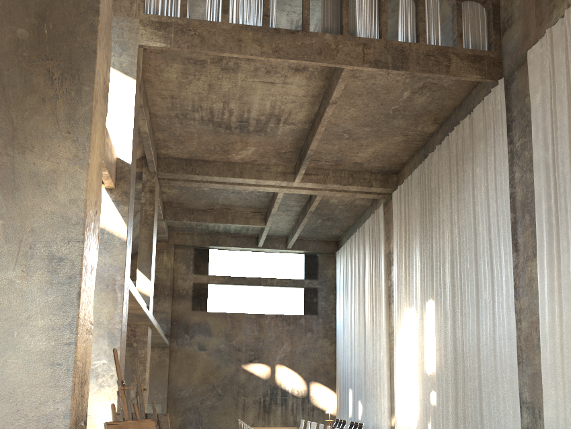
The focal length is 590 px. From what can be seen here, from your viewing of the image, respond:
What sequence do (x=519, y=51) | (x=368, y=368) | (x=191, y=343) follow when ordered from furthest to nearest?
(x=191, y=343)
(x=368, y=368)
(x=519, y=51)

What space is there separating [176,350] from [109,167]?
58.3 ft

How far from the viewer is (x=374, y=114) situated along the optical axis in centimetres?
1675

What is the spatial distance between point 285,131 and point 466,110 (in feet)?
16.9

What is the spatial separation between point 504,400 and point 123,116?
32.0 ft

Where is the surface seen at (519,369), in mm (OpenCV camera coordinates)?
(4804, 3147, 11732)

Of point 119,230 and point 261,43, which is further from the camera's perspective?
point 261,43

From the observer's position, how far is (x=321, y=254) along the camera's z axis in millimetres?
29566

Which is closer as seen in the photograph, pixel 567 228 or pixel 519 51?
pixel 567 228

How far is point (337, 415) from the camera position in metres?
26.3

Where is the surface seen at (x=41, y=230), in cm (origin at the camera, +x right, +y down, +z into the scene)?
(-188, 13, 462)

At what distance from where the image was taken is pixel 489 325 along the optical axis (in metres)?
12.8

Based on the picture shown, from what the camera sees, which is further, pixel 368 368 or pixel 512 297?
pixel 368 368

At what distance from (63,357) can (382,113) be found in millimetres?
13565

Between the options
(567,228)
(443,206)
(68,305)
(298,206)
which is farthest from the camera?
(298,206)

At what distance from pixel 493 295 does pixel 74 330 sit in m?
10.5

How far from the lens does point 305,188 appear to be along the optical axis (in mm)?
21000

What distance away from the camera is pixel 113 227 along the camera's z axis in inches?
457

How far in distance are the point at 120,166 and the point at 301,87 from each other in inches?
217

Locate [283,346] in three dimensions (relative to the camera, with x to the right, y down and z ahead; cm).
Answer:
(-10, 633, 2795)

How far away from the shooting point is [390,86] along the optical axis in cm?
1530

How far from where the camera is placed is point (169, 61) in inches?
569

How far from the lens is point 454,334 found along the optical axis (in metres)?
14.6
